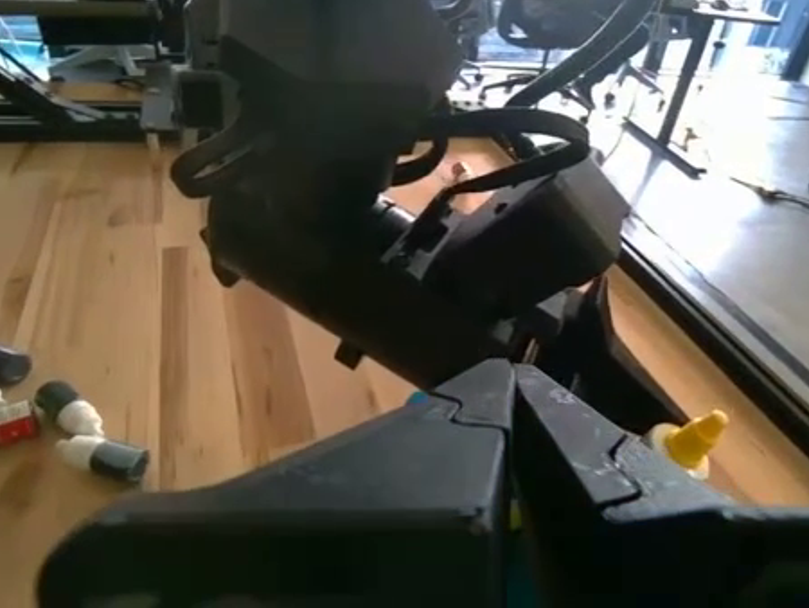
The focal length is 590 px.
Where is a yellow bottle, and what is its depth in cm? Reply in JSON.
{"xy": [684, 443], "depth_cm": 22.7}
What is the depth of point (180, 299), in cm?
44.7
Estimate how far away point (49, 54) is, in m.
0.790
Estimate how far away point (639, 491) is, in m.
0.060
